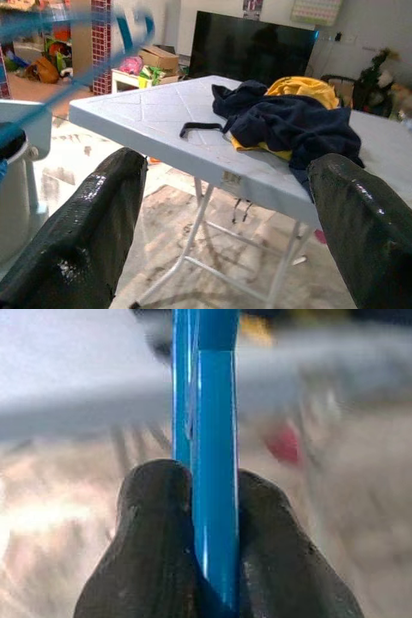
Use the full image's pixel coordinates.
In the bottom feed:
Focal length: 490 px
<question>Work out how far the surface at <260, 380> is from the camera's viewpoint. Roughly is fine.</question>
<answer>0.42 metres.</answer>
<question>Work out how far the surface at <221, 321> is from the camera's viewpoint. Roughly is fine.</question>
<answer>0.08 metres.</answer>
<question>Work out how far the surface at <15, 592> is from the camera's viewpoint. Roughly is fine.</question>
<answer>1.19 metres.</answer>
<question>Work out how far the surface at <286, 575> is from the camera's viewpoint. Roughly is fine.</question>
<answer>0.06 metres.</answer>
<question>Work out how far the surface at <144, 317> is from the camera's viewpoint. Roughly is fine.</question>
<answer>0.60 metres.</answer>
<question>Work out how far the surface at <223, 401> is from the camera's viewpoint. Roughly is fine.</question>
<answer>0.08 metres.</answer>
